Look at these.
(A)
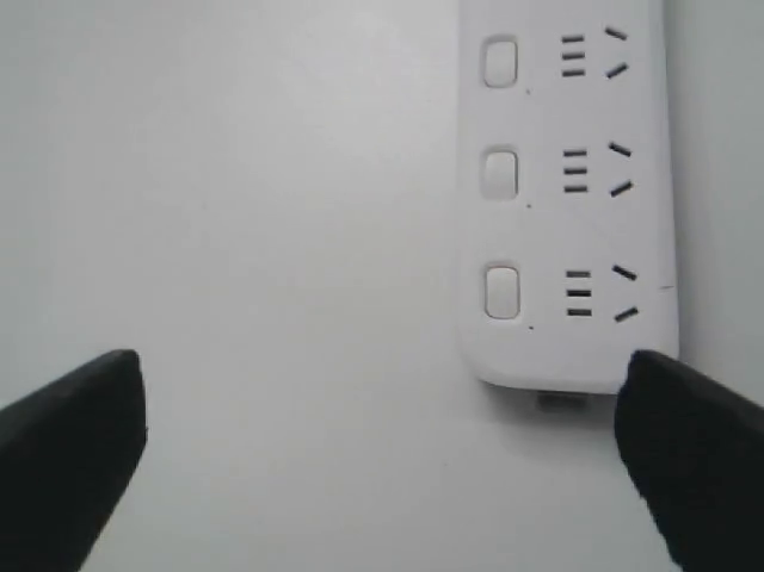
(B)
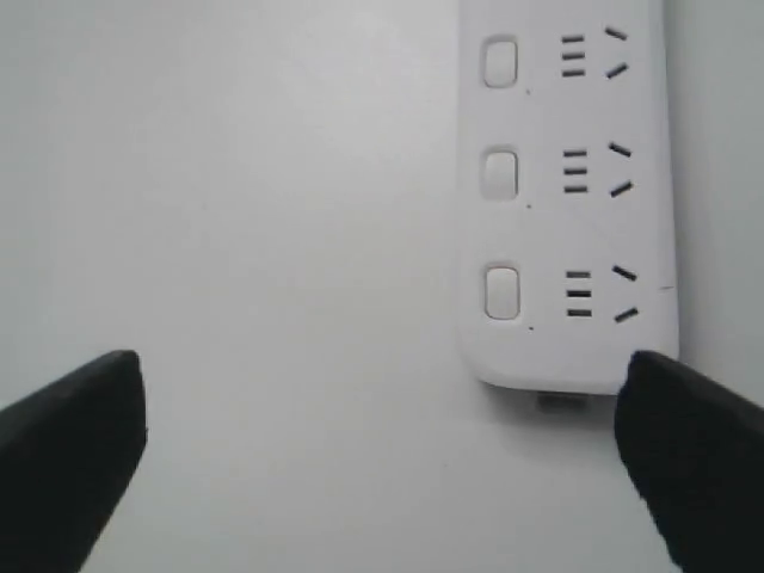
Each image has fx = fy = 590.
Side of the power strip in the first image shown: right.
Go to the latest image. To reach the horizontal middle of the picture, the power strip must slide left.
